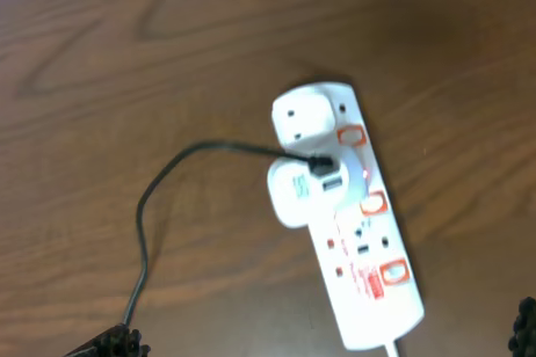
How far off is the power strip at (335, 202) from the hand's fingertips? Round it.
Distance is 17cm.
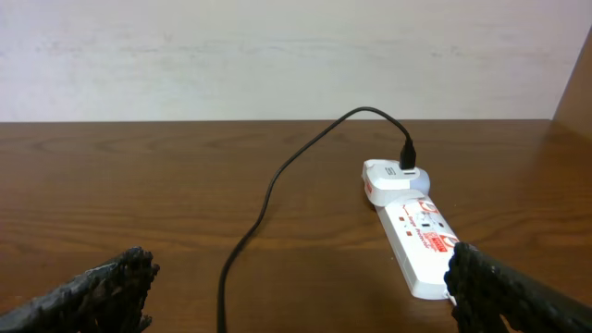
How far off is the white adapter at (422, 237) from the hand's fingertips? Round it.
Distance is 25cm.
